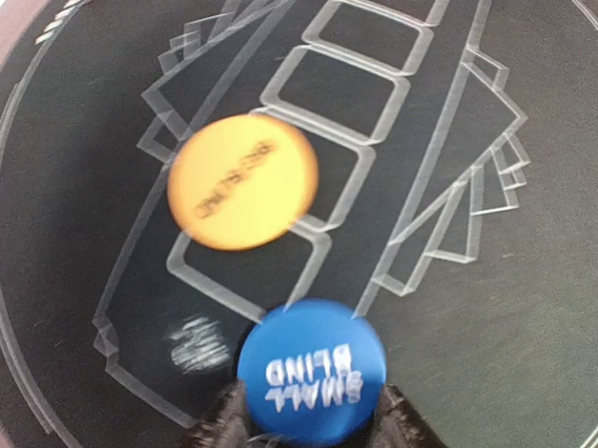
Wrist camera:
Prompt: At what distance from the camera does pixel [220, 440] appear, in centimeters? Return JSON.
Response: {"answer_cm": 6.6}

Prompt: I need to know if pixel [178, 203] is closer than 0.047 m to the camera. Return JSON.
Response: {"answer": false}

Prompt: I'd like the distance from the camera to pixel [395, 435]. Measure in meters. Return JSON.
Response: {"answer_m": 0.069}

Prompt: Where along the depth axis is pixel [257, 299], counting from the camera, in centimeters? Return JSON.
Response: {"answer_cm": 10.4}

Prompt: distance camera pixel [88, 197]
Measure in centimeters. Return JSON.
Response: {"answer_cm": 11.8}

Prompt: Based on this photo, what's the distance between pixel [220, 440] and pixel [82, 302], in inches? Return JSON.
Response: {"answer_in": 3.4}

